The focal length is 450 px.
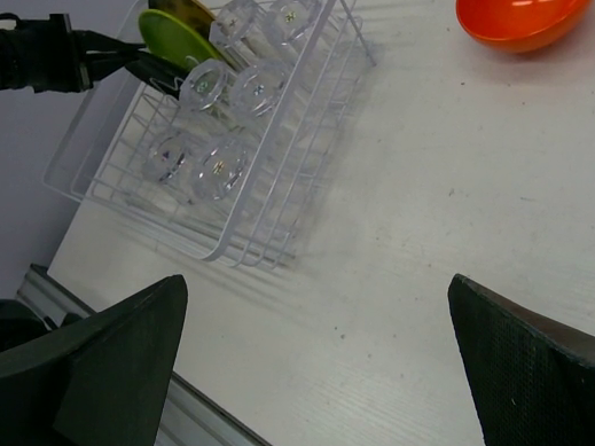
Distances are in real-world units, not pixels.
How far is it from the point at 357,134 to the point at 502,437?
401 mm

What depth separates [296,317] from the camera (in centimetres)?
44.6

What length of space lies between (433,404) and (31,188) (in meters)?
0.729

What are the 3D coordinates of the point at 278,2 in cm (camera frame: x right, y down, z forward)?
(-2.0, -22.4, 45.3)

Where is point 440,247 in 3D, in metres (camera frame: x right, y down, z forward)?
(0.123, 0.021, 0.382)

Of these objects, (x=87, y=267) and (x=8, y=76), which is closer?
(x=8, y=76)

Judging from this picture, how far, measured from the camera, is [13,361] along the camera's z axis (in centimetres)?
8.2

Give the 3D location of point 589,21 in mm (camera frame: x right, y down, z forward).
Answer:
(252, -174, 369)

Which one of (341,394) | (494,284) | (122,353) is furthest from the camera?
(341,394)

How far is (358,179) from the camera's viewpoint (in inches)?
18.06

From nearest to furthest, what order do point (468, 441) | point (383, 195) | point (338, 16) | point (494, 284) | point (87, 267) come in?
point (468, 441) < point (494, 284) < point (383, 195) < point (338, 16) < point (87, 267)

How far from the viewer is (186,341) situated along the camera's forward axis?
1.718ft

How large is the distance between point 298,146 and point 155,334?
1.367 feet

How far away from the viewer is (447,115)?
1.382ft

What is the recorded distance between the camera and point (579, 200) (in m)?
0.328

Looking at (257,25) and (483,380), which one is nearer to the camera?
(483,380)

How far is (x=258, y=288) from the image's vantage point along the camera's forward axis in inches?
19.21

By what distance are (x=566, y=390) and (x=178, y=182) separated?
1.368 feet

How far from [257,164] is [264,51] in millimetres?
157

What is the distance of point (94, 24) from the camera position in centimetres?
78.4

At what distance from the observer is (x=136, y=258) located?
2.094ft

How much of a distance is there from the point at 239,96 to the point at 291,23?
0.089 metres
